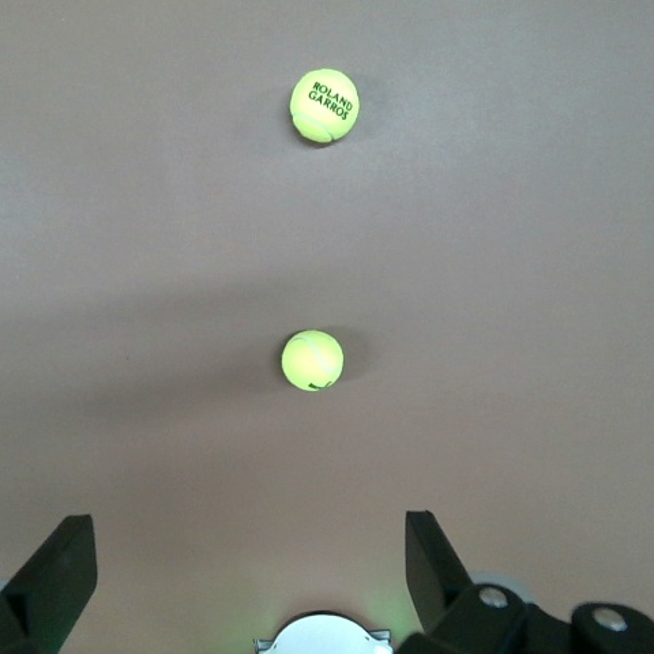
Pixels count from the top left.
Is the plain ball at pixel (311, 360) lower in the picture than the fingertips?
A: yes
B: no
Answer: B
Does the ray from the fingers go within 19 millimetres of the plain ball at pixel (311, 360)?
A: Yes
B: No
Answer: B
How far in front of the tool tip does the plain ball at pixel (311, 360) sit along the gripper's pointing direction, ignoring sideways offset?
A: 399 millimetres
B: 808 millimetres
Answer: A
